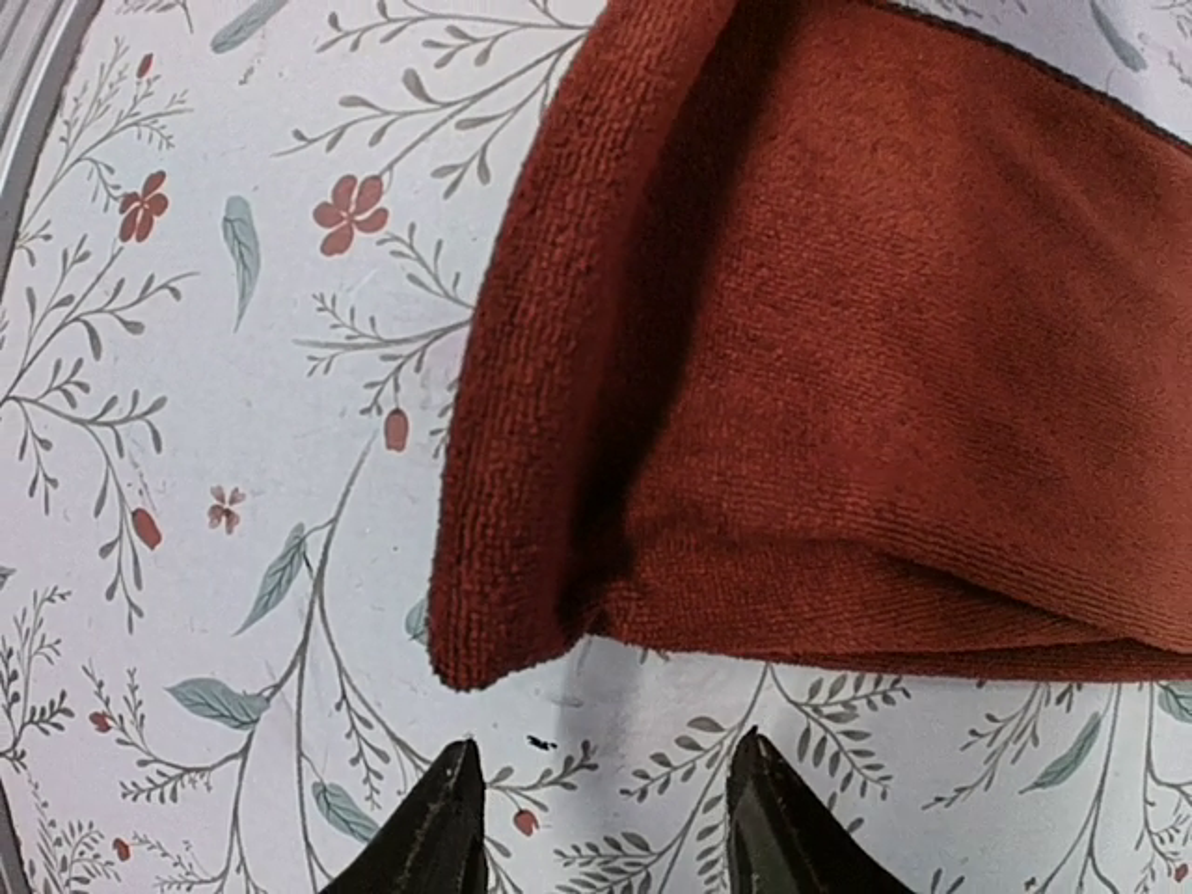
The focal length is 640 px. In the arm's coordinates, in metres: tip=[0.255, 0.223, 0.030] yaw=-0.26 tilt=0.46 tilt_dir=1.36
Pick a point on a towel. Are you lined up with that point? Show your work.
Towel: pixel (826, 380)
Where the gripper would land: (609, 711)
Gap right in the picture: about 0.039 m
Gap up in the picture: about 0.062 m
Picture right, in the arm's axes = (cos(yaw), sin(yaw)) = (cos(-0.26), sin(-0.26)) = (0.966, -0.257)
Picture up, in the arm's axes = (-sin(yaw), cos(yaw)) = (0.257, 0.966)
Move = gap right * picture right + gap up * picture up = 0.039 * (0.966, -0.257) + 0.062 * (0.257, 0.966) = (0.054, 0.050) m
New position = tip + move = (0.255, 0.223) + (0.054, 0.050) = (0.309, 0.273) m
Length of the move = sqrt(0.054^2 + 0.050^2) = 0.074 m
Lined up (within 0.02 m)? 0.074 >= 0.02, so no
